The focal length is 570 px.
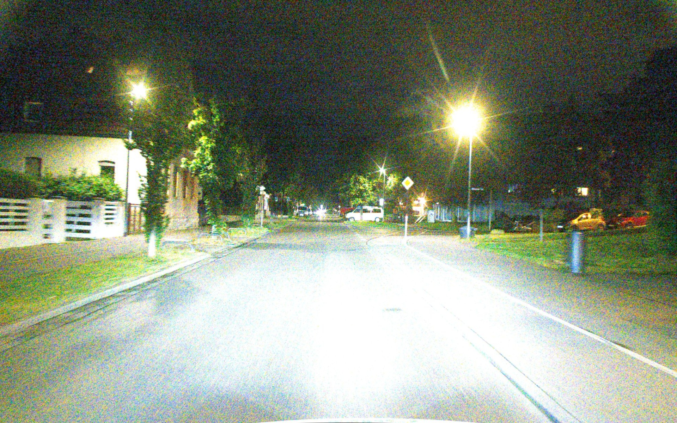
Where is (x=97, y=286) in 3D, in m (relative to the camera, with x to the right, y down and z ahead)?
(-4.48, 1.35, 10.35)

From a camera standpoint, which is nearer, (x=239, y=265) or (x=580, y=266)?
(x=580, y=266)

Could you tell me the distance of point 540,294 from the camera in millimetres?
10777

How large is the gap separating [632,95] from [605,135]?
27.6m

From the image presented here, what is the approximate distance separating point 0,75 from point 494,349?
32.5 meters

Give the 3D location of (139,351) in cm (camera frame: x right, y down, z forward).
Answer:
(-220, 147, 612)

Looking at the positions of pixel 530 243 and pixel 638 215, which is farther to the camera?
pixel 530 243

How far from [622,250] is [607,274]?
7504 mm

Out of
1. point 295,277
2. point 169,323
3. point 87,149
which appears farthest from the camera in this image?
point 87,149

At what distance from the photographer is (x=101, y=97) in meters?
29.6

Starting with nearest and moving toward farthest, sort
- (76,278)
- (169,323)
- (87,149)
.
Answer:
(169,323) < (76,278) < (87,149)

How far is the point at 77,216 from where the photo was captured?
23427 millimetres

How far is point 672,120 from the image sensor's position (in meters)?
20.7

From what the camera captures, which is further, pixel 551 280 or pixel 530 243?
pixel 530 243

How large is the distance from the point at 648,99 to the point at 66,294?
24.1m

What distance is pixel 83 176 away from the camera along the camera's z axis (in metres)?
28.9

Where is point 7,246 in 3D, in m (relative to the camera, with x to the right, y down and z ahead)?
(-9.23, 1.02, 15.60)

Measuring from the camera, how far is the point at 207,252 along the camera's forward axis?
19.5 m

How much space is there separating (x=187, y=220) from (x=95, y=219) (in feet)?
42.1

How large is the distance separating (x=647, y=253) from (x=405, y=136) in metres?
49.6

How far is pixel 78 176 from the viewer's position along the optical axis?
94.8 feet

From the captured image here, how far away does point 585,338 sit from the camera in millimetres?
6896

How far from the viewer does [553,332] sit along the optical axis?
7.23 meters
